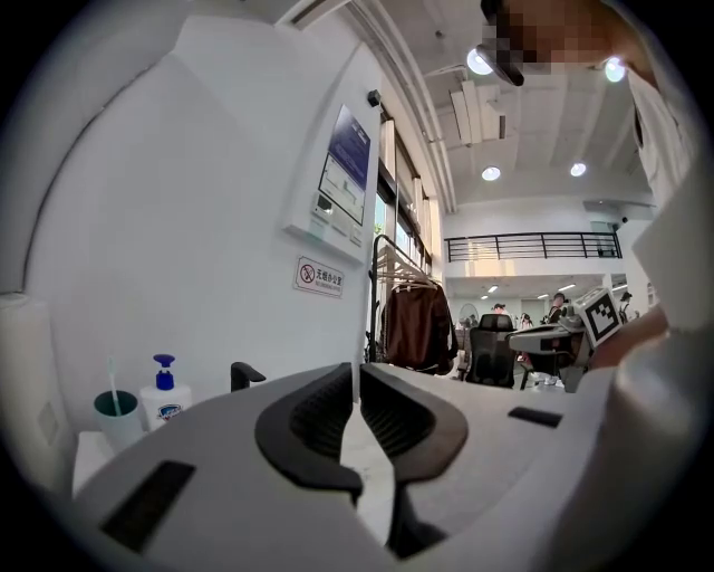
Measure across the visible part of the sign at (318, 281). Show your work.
Physical size ≈ 11.1 cm
Edges: (316, 292), (322, 264)
Apparent size = √((322 - 316)² + (292 - 264)²) = 29 px
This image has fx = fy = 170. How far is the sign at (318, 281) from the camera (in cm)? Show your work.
Distance = focal length × physical size / apparent size = 170 × 11.1 / 29 = 65.1 cm
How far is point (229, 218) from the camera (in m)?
0.355
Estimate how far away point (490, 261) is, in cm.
422.7
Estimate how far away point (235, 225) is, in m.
0.371
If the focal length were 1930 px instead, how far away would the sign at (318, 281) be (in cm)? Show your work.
Distance = focal length × physical size / apparent size = 1930 × 11.1 / 29 = 738.7 cm
